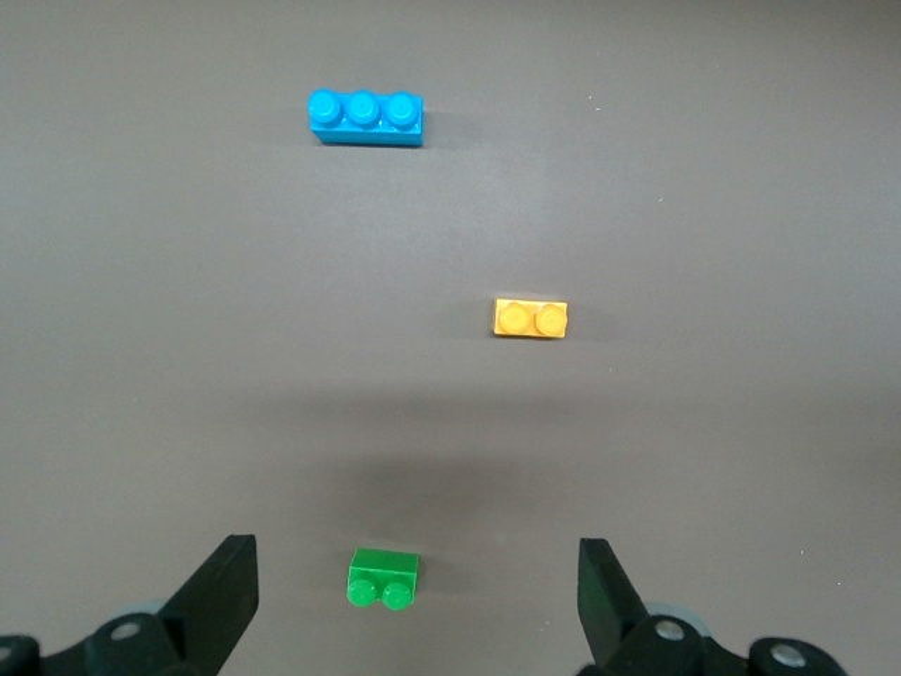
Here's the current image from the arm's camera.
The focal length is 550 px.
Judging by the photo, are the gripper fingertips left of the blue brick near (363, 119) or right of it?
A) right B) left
A
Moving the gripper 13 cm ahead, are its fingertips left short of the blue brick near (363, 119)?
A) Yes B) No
A
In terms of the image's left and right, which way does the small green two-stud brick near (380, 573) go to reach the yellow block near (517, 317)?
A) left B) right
B
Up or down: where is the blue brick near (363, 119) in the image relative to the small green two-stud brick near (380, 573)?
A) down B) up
B
